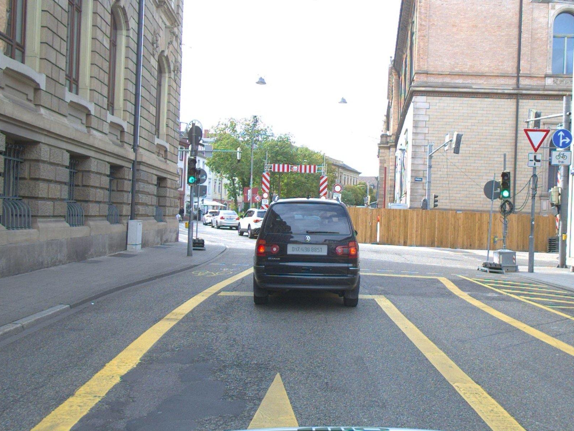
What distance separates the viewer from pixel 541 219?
32111mm

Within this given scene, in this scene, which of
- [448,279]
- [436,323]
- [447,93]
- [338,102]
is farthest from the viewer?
[447,93]

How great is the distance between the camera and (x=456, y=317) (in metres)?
8.88

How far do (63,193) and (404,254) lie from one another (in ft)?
48.9

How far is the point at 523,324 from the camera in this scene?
27.7ft

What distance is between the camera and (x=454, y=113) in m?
37.6

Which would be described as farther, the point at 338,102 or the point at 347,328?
the point at 338,102

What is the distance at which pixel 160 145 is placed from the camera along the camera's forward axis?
78.5ft

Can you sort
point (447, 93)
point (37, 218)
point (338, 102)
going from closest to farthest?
point (37, 218) → point (338, 102) → point (447, 93)

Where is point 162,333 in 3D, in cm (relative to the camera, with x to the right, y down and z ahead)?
(-154, 140, 731)

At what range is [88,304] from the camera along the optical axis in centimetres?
950

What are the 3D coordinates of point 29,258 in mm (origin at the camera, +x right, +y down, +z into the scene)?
(-5356, 854, 12323)

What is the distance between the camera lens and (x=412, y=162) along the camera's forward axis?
1490 inches

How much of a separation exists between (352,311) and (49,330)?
14.3ft

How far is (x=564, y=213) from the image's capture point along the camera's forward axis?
20.7m

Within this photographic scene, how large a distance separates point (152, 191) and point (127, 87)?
424cm

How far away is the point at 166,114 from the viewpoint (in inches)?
1003

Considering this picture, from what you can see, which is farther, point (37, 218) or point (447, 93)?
point (447, 93)

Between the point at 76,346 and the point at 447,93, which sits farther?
the point at 447,93

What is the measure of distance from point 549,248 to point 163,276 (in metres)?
25.7

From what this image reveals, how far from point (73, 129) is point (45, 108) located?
1.32 metres

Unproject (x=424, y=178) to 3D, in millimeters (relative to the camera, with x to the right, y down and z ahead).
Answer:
(9046, -2333, 37734)

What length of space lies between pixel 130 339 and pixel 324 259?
10.3ft
